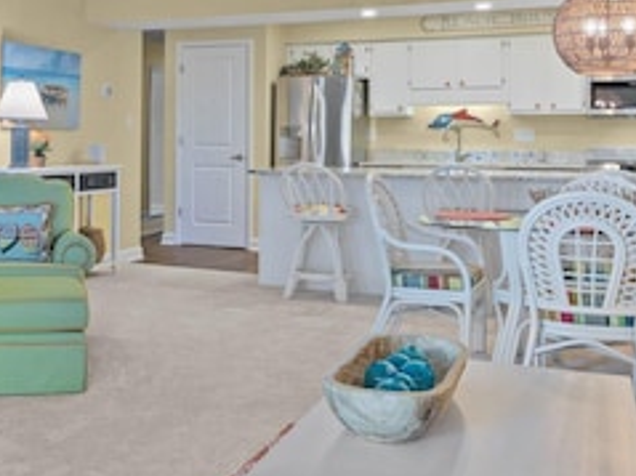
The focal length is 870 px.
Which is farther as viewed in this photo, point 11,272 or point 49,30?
point 49,30

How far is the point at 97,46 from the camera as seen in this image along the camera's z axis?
7.09m

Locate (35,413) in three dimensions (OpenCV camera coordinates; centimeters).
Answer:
(-110, 68, 335)

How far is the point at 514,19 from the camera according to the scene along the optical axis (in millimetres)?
7642

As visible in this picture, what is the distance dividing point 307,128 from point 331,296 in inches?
99.8

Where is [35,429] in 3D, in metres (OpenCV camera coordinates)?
(-1.05, 0.71, 3.18)

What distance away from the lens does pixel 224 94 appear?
8.46m

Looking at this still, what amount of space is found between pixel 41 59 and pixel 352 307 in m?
2.91

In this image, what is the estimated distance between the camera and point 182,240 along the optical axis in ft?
28.6

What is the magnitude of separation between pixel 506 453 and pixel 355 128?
643cm

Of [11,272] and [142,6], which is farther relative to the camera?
[142,6]

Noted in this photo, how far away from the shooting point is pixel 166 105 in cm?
862

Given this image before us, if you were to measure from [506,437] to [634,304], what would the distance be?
5.63 ft

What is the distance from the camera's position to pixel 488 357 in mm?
4592

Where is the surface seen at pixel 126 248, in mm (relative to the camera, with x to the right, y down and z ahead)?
(-1666, 92, 7430)

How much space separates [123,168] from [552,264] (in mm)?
4562

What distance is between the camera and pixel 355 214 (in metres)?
6.12

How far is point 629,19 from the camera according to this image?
4.27m

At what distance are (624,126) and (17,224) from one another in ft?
17.9

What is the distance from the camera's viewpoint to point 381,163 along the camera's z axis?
8.50 m
